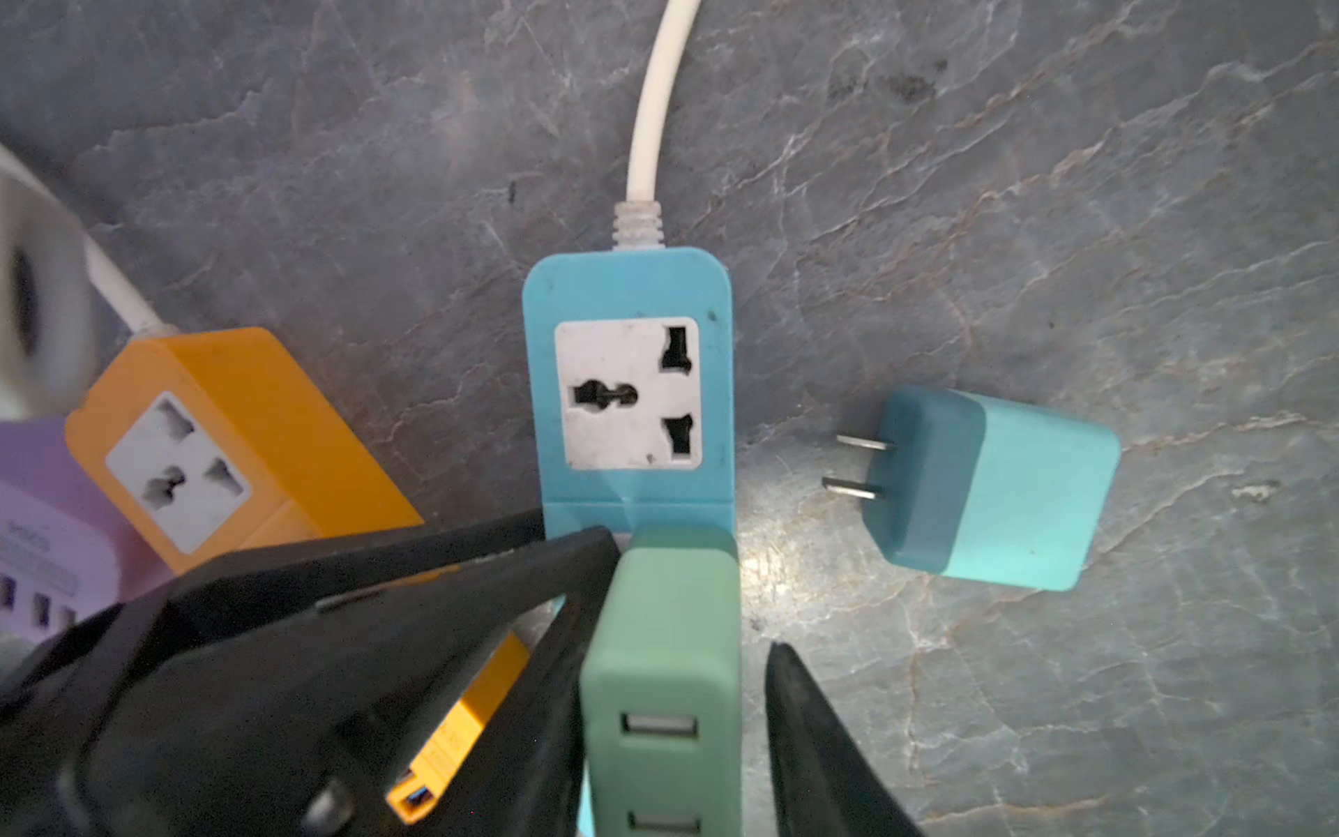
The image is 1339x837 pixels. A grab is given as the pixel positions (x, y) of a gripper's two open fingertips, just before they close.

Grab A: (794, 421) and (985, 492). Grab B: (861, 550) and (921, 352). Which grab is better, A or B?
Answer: B

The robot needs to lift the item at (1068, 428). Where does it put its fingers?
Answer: [[907, 576], [964, 342]]

